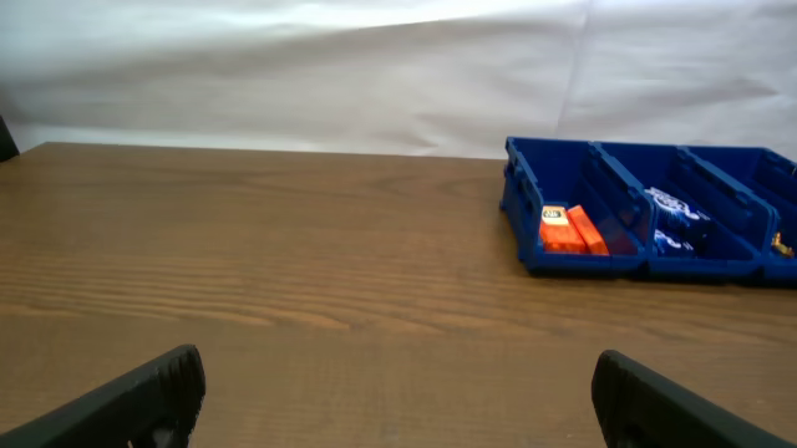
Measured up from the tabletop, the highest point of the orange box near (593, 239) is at 4 cm.
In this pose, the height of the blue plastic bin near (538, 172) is 9 cm.
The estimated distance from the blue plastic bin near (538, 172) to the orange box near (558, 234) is 11 cm.
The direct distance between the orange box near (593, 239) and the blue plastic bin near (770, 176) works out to 22 cm.
